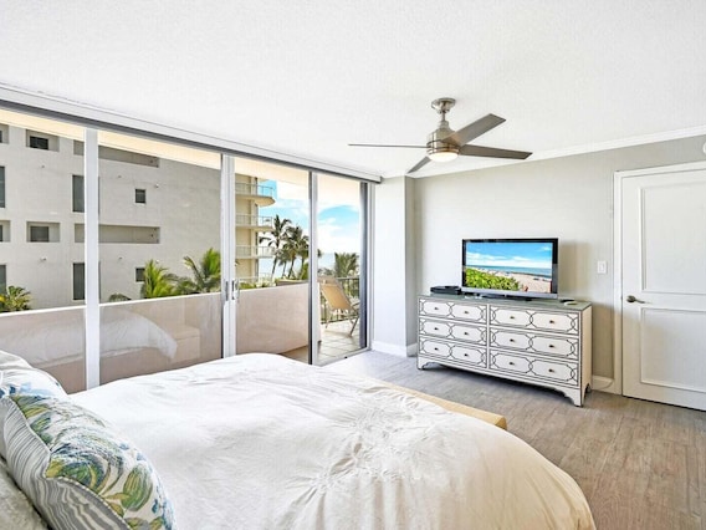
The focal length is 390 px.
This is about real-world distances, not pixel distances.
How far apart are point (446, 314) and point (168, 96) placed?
3.28 metres

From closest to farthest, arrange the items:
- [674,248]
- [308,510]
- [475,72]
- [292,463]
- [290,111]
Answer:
1. [308,510]
2. [292,463]
3. [475,72]
4. [290,111]
5. [674,248]

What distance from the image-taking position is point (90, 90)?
2.50m

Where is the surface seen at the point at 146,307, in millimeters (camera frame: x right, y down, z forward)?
(-1683, 349, 3148)

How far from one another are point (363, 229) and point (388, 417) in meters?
3.87

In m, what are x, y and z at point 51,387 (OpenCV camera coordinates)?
(-0.95, 0.39, 1.23)

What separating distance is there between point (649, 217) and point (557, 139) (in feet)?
3.57

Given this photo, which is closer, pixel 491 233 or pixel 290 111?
pixel 290 111

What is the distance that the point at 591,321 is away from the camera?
3818mm

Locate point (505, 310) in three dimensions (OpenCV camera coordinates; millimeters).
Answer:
(1525, 455, 3849)

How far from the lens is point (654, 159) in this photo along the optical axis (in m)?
3.51

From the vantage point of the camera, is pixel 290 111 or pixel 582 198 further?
pixel 582 198

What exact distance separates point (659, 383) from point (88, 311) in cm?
483

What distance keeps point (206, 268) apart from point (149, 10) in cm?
219

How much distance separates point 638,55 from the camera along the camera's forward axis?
2.05 m

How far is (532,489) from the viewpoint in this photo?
4.09ft

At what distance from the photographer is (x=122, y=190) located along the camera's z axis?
3.02 m

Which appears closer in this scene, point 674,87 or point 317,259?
point 674,87

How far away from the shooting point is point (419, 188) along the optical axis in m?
5.20

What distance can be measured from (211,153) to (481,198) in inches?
119

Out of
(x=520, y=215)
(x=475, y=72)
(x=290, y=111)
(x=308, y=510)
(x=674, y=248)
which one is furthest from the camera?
(x=520, y=215)

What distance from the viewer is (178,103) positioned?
9.00 feet

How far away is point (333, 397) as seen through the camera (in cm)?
180
